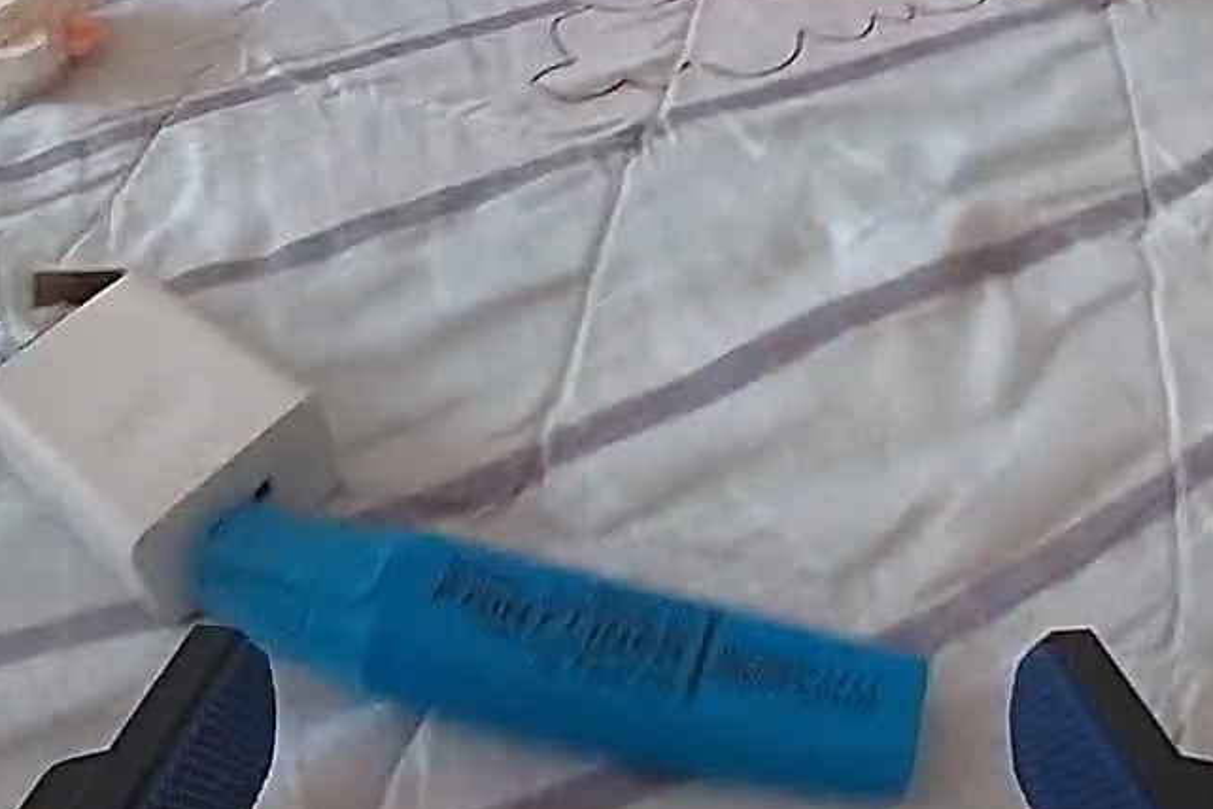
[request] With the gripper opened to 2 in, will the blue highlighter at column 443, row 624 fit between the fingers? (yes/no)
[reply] Yes.
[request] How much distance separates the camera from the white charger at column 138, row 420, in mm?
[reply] About 167 mm from the camera.
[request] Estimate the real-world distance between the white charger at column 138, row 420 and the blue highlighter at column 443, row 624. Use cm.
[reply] My estimate is 5.9 cm.
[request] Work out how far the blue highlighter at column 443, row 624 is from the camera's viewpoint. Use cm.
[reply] Its depth is about 15.0 cm.
